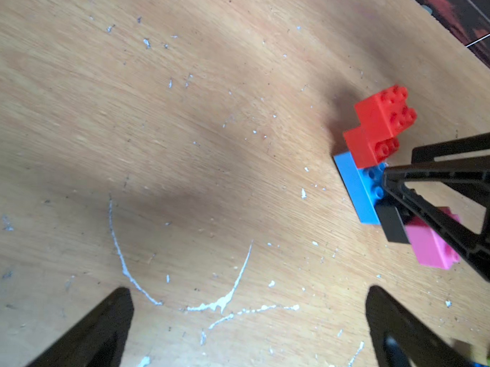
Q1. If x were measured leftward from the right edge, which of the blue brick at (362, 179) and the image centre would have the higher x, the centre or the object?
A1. The centre.

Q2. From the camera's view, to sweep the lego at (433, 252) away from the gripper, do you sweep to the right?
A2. Yes.

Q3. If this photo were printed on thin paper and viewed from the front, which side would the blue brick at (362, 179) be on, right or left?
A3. Right.

